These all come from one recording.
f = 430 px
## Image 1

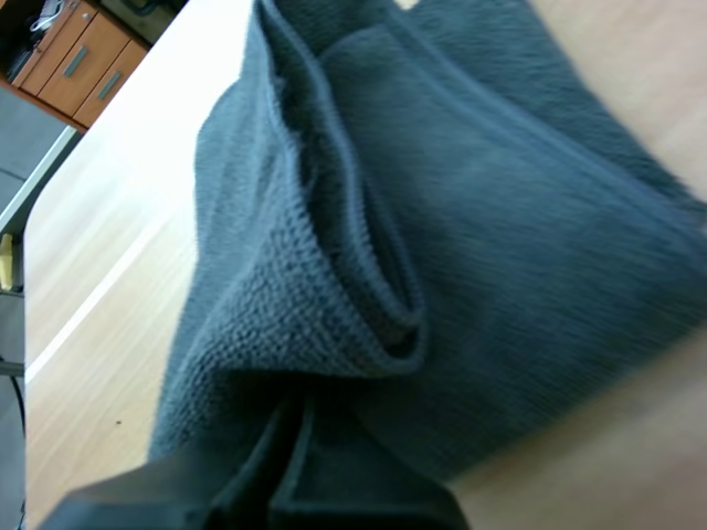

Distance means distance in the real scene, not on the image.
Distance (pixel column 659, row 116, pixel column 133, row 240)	30 cm
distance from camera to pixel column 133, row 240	30 cm
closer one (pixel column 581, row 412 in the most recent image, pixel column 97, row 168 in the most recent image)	Pixel column 581, row 412 in the most recent image
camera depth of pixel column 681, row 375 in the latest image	11 cm
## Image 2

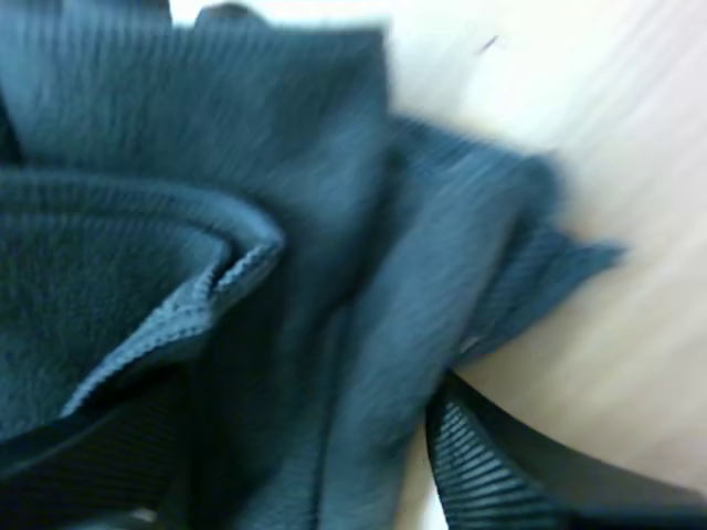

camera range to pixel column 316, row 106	10 cm
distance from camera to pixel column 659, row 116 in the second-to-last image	13 cm
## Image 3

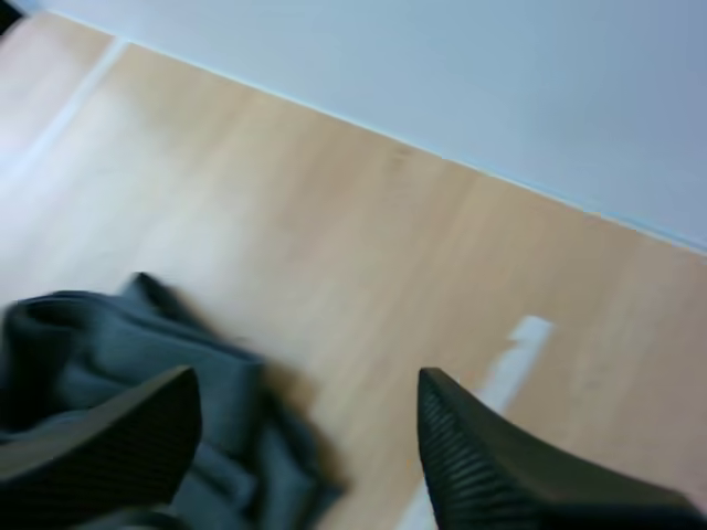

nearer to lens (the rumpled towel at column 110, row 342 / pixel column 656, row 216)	Pixel column 656, row 216
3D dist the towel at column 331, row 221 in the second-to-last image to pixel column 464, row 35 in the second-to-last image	7 cm
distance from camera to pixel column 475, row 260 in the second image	9 cm
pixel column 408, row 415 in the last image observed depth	20 cm
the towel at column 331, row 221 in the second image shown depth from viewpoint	10 cm
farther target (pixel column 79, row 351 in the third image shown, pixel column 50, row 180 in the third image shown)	Pixel column 50, row 180 in the third image shown
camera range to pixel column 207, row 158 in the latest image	31 cm
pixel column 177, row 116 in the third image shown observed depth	34 cm
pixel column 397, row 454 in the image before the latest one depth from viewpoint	11 cm
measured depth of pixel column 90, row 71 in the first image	173 cm
